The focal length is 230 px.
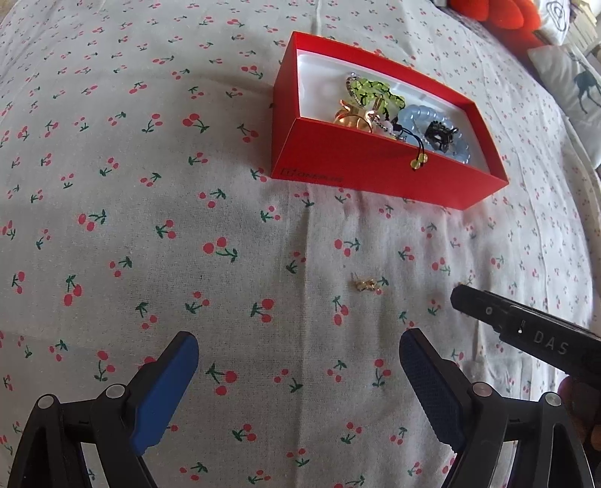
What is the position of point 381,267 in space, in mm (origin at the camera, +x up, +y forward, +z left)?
(-10, 177, -53)

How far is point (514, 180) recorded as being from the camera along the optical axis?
0.871 feet

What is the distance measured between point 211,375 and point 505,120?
1.648ft

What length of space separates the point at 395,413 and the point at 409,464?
4.2 centimetres

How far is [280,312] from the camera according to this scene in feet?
0.482

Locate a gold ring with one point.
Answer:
(351, 122)

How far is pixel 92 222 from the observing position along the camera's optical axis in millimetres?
127

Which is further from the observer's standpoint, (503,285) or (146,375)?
(503,285)

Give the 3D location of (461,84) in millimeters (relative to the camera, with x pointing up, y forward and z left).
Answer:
(246, 299, -234)

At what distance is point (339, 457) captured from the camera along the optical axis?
0.405ft

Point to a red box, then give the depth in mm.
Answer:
[375, 176], 171 mm

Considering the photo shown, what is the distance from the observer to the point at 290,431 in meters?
0.124

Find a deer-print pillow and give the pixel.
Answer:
(579,82)

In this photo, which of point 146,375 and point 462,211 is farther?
point 462,211

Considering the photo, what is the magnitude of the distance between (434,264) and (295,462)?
164 mm

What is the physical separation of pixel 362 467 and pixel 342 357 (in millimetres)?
72

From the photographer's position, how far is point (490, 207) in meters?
0.229

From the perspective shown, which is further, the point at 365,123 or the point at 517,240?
the point at 517,240

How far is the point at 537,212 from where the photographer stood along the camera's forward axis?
0.262 m

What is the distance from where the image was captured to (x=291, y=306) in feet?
0.492
